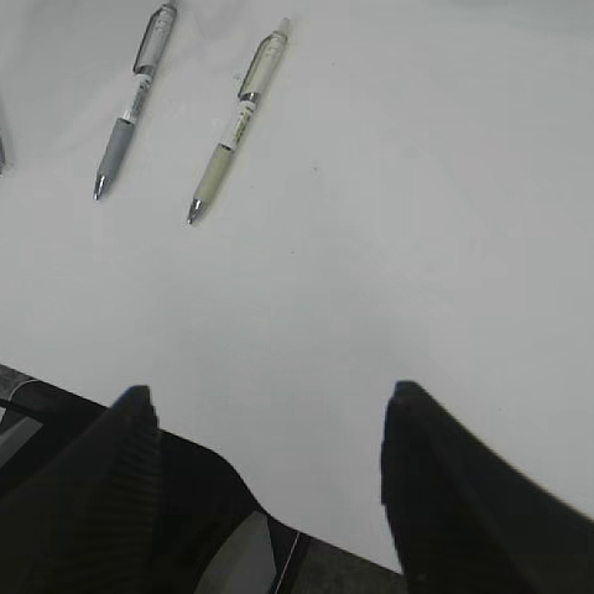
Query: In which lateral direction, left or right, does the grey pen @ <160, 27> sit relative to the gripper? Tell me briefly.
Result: Relative to my fingers, the grey pen @ <160, 27> is on my left.
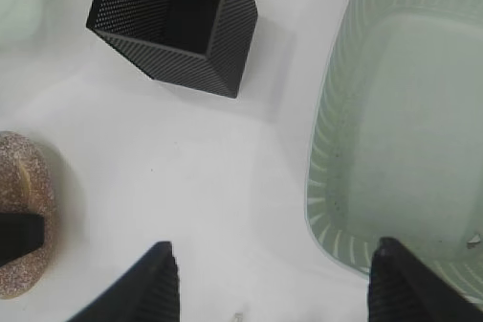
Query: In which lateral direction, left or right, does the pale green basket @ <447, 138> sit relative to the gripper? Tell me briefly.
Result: Relative to my fingers, the pale green basket @ <447, 138> is on my right.
